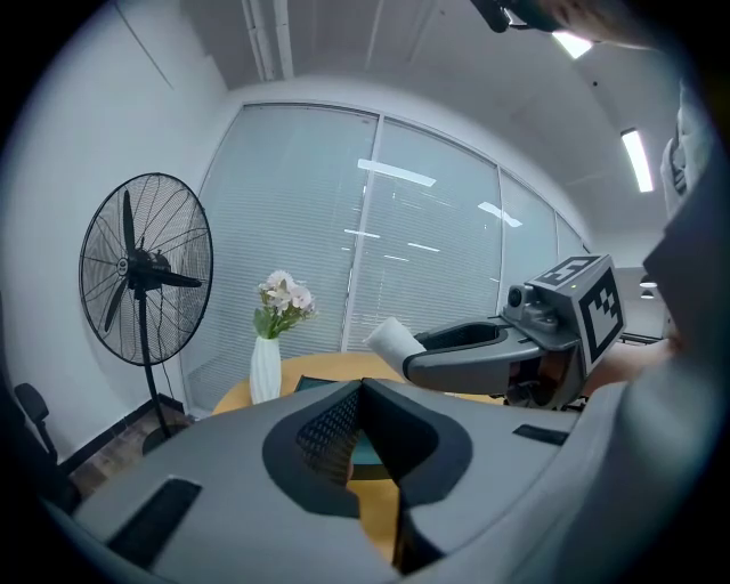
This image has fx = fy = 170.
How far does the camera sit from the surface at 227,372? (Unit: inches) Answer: about 32.5 in
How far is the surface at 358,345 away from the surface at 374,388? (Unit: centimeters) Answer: about 90.6 cm
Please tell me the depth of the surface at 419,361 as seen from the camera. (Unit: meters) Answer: about 0.120 m
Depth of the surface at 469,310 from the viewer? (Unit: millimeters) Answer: about 1083 mm
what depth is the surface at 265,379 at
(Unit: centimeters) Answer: about 32.6 cm
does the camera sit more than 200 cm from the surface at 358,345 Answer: no
